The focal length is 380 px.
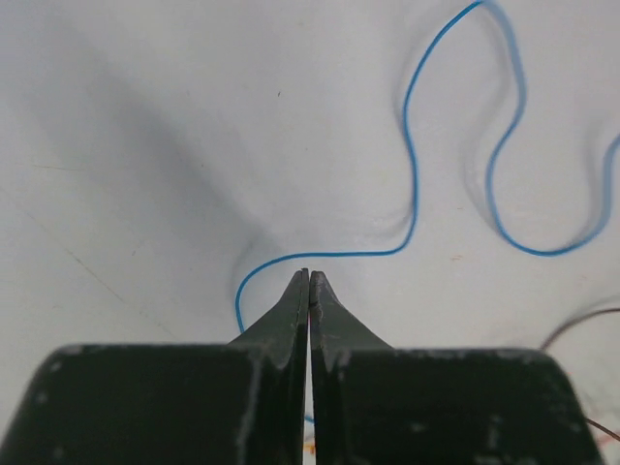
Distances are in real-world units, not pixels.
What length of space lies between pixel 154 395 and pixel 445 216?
0.569 feet

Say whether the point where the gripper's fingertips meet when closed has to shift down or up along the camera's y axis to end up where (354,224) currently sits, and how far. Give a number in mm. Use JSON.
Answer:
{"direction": "up", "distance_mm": 23}

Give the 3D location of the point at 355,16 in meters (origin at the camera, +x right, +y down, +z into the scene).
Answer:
(0.018, -0.096, 0.166)

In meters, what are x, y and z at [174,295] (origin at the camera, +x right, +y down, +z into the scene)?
(-0.071, 0.031, 0.195)

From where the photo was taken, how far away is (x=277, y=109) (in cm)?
17.5

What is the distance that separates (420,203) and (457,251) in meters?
0.03

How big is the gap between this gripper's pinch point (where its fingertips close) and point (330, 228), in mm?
44

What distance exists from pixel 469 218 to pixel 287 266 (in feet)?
0.31

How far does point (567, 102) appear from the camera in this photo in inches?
6.82

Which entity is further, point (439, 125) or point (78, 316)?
point (78, 316)

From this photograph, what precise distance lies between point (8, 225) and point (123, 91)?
0.296ft

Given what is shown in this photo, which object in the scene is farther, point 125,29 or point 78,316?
point 78,316

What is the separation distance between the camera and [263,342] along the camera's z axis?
0.269ft

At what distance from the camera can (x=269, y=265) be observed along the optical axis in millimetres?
191

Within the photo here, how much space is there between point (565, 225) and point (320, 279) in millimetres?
134

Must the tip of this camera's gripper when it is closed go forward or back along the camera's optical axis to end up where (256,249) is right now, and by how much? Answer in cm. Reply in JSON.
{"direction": "forward", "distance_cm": 4.0}

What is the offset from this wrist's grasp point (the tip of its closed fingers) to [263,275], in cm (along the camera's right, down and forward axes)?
(-2.4, 0.3, 4.3)

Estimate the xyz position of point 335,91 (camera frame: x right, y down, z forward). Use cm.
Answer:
(1.0, -6.6, 17.3)

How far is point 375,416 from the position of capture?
3.1cm

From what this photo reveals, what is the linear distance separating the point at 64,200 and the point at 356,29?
161mm

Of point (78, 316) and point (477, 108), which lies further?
point (78, 316)

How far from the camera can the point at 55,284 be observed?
0.635ft

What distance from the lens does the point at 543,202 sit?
184 mm

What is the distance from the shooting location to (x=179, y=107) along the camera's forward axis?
174mm

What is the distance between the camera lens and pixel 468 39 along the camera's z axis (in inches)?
6.60
